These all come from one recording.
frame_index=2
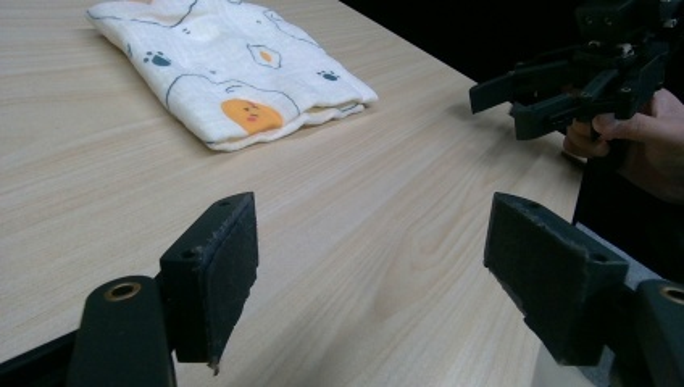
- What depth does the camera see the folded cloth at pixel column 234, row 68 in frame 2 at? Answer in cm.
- 23.7 cm.
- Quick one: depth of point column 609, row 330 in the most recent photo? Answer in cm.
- The depth is 6.7 cm.
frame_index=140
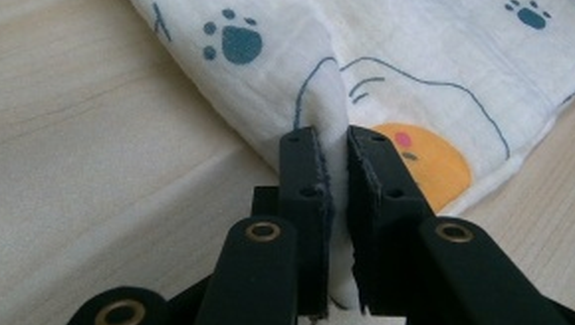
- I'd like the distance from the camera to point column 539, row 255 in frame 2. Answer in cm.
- Around 7.7 cm.
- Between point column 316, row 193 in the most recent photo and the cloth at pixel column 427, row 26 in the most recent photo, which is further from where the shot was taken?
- It's the cloth at pixel column 427, row 26 in the most recent photo.
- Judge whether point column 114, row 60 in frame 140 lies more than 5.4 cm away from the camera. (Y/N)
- Y
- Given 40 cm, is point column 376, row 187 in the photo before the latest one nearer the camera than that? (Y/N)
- Y
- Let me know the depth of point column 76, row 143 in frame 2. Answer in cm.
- It's 16.7 cm away.
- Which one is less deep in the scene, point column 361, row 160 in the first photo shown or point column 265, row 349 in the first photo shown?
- Point column 265, row 349 in the first photo shown sits closer.
